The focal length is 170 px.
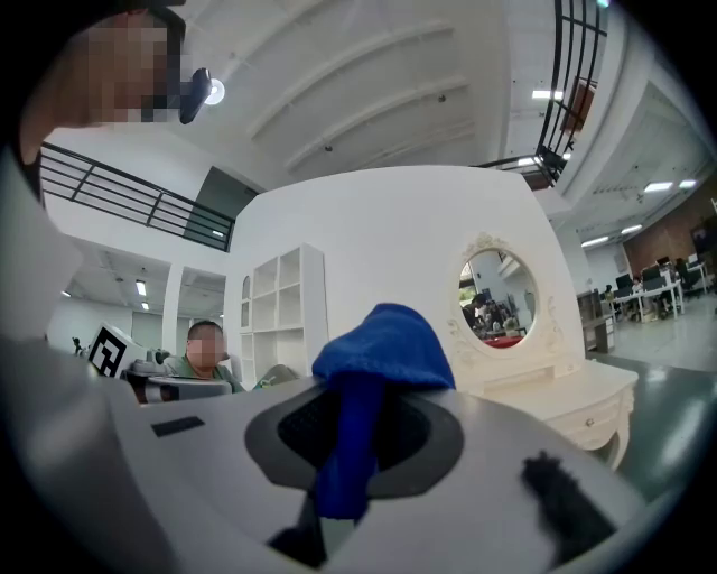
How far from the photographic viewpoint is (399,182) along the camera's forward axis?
124.9 cm

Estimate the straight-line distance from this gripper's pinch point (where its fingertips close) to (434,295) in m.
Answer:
0.995

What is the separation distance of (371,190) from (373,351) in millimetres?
1573

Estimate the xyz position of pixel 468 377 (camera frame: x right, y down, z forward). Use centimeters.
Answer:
(59.8, 48.5, 77.5)

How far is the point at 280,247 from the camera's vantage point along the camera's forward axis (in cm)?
182.7

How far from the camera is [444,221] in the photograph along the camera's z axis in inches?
40.39

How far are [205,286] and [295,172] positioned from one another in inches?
156.76

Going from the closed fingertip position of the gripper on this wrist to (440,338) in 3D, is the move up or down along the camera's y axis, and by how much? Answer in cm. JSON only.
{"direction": "down", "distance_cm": 23.7}

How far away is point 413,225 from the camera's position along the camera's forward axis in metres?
1.124

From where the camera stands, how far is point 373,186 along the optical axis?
1.361 metres

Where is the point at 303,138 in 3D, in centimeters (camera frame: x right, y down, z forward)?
(-152.3, -401.1, 346.6)

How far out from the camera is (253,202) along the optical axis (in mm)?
2622

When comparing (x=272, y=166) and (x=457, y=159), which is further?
(x=272, y=166)

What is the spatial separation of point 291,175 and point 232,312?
4414 millimetres

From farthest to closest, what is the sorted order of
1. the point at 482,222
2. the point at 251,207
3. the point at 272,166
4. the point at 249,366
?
the point at 272,166
the point at 251,207
the point at 249,366
the point at 482,222

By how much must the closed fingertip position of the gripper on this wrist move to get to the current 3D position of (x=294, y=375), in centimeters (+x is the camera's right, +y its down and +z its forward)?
(-58.2, 70.9, 124.2)

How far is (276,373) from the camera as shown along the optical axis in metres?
1.212

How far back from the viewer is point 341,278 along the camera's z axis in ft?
4.386

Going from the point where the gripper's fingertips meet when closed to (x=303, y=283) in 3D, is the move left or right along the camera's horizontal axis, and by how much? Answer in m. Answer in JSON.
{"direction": "left", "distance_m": 0.405}

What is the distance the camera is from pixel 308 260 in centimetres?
128.0

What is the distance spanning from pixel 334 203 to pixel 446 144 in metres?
4.296

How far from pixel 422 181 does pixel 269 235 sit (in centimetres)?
190.4

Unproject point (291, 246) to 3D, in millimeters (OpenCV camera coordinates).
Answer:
(-743, -469, 1724)

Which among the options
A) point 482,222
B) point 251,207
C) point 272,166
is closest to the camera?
point 482,222

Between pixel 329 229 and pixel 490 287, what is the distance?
134.4 centimetres

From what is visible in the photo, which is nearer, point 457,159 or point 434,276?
point 434,276

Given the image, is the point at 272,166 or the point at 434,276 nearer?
the point at 434,276
